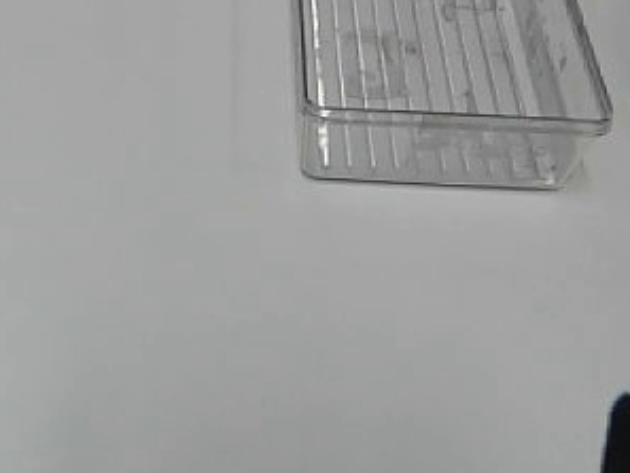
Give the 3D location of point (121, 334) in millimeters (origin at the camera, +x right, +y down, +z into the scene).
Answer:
(-77, 39, 415)

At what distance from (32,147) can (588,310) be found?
0.831 feet

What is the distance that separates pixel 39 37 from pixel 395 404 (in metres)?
0.258

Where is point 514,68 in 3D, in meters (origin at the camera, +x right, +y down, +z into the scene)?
(0.101, -0.086, 0.550)

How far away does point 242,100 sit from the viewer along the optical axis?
0.509 m

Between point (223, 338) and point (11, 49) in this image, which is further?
point (11, 49)

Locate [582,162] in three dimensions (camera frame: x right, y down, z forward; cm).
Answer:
(12.5, -3.6, 51.5)

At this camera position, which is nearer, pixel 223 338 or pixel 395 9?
pixel 223 338

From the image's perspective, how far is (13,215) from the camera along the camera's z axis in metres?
0.444

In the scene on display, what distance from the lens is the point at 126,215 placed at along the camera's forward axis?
45.3 cm

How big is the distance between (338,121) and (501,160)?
0.256 ft

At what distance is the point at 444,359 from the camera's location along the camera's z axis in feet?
1.414

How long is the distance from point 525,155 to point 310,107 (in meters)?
0.099

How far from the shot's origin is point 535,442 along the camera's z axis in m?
0.413

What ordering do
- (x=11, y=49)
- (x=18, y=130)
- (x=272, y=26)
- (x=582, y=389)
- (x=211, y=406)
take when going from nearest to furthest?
1. (x=211, y=406)
2. (x=582, y=389)
3. (x=18, y=130)
4. (x=11, y=49)
5. (x=272, y=26)

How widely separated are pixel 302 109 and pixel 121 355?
0.438 feet

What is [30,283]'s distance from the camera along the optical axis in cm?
42.3

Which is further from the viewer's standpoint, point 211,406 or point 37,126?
point 37,126

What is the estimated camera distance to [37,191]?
454 millimetres

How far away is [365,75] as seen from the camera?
0.533 meters

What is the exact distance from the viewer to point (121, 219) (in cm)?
45.1

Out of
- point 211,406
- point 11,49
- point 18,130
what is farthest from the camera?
point 11,49

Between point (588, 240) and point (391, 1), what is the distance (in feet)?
0.575
